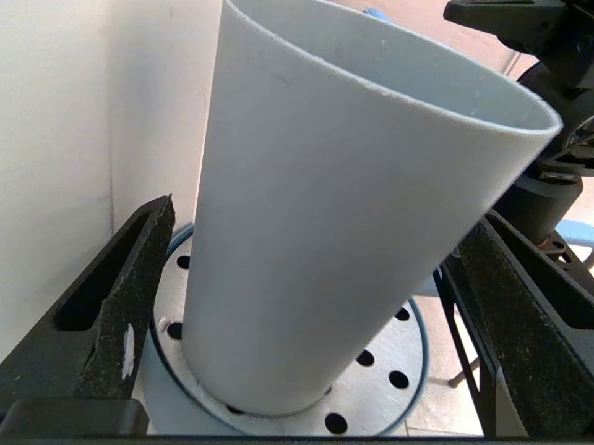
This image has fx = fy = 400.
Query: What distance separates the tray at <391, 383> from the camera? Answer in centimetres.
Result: I'd say 15.6 centimetres.
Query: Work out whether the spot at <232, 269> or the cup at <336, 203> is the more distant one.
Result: The farther one is the spot at <232, 269>.
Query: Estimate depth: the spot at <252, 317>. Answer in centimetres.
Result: Roughly 10.2 centimetres.
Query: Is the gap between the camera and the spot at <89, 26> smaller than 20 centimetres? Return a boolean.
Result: true
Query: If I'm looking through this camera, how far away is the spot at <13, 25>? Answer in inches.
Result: Close to 2.5 inches.
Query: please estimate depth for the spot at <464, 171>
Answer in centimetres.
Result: Looks like 7.3 centimetres.
